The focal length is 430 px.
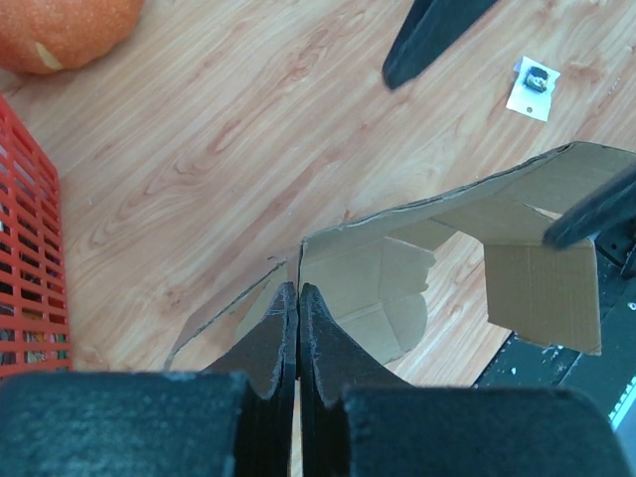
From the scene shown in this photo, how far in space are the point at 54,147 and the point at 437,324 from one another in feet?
1.45

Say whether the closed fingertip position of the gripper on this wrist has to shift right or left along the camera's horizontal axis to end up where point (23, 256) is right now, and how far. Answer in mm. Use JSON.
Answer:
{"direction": "left", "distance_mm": 219}

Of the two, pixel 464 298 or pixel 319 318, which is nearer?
pixel 319 318

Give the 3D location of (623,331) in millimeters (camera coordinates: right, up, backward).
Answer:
(314, -96, -449)

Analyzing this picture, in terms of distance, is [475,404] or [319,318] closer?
[475,404]

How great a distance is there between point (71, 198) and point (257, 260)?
0.667 feet

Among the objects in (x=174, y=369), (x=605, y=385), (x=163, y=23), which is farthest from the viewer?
(x=163, y=23)

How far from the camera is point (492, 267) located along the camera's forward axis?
28.6 cm

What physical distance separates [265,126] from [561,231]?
39.9 cm

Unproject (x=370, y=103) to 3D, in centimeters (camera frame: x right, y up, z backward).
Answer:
(5.9, 15.4, -49.6)

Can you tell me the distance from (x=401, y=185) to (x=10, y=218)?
0.36 m

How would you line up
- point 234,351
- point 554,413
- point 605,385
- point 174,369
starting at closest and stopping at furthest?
point 554,413 → point 234,351 → point 174,369 → point 605,385

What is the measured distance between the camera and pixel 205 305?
0.41m

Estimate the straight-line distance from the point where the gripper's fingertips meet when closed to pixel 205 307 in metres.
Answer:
0.29

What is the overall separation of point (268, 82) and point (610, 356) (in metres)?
0.46

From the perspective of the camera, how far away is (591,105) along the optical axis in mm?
527

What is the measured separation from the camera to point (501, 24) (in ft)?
1.79

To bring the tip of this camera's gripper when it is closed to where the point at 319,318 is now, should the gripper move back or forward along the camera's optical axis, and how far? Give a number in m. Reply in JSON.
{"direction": "back", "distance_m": 0.039}

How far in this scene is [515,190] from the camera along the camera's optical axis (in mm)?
209

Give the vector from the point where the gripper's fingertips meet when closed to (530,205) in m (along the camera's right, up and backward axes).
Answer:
(0.112, 0.035, -0.068)

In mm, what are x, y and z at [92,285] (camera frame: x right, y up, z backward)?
(-221, -46, -411)

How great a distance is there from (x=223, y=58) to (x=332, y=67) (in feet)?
0.42

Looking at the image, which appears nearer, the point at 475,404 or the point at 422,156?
the point at 475,404

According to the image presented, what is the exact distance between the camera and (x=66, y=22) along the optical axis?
384 millimetres

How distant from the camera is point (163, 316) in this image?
41.1 centimetres

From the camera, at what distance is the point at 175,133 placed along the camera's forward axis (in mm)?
462

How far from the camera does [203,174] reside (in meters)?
0.45
